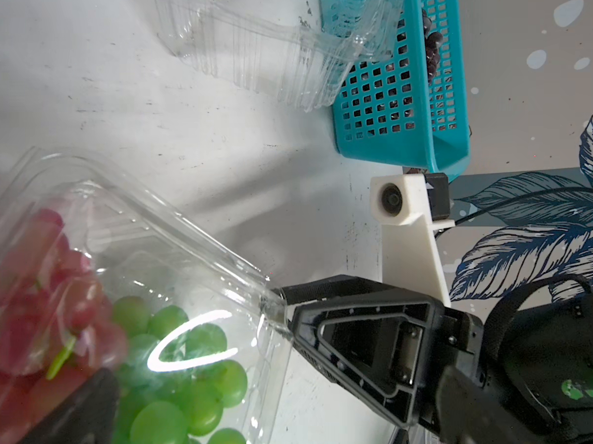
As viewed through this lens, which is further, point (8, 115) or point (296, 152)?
point (296, 152)

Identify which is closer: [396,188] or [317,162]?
[396,188]

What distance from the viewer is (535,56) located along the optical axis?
0.490 m

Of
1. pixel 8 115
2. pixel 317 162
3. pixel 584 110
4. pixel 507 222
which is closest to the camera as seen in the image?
pixel 8 115

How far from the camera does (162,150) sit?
182 mm

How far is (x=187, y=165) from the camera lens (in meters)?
0.197

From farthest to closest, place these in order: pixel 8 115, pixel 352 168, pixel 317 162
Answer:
1. pixel 352 168
2. pixel 317 162
3. pixel 8 115

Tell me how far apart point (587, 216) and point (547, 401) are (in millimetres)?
403

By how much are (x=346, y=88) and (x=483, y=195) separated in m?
0.359

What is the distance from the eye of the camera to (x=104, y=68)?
15.4cm

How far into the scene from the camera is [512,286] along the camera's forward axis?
0.583 m

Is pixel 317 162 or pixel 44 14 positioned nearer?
pixel 44 14

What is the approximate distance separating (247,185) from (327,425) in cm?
24.1

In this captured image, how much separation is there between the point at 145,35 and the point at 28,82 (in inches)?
2.67

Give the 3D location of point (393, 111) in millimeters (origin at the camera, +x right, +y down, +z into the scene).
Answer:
(89, -98, 310)

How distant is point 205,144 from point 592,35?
21.59 inches

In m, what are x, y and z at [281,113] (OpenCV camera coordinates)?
(-0.014, -0.090, 0.284)

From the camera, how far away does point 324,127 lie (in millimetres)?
352

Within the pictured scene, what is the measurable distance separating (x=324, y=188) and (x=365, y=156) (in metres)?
0.052

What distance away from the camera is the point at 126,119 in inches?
6.44

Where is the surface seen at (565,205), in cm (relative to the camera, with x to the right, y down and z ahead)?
(39.2, -2.5, 51.3)

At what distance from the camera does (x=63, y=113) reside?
139 millimetres

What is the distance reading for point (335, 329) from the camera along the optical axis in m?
0.179
